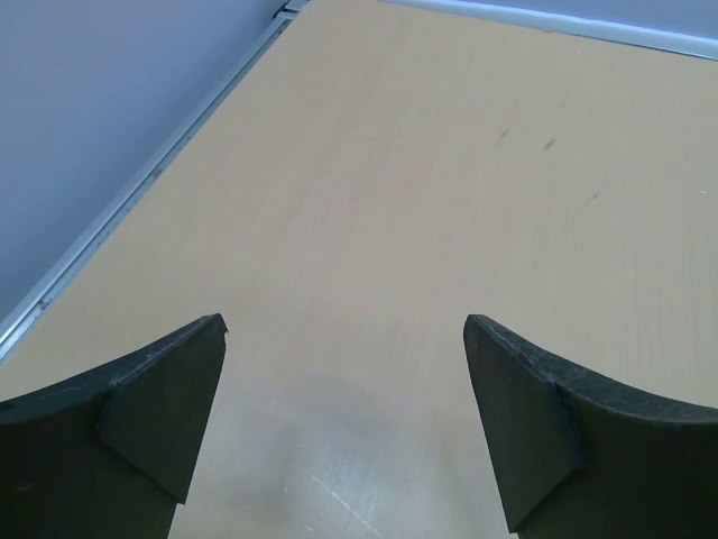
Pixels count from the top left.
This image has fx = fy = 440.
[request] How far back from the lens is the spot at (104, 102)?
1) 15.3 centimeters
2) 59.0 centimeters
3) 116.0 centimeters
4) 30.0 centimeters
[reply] 4
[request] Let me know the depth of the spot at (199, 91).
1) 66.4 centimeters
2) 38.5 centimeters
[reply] 2
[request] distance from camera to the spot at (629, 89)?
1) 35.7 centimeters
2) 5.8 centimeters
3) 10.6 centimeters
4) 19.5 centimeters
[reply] 1
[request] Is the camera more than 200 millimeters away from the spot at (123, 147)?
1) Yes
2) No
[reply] 1
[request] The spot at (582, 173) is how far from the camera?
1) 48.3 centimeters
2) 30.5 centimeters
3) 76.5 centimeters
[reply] 2
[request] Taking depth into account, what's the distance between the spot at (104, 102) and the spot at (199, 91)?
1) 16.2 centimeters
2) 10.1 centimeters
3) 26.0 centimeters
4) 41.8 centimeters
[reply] 2
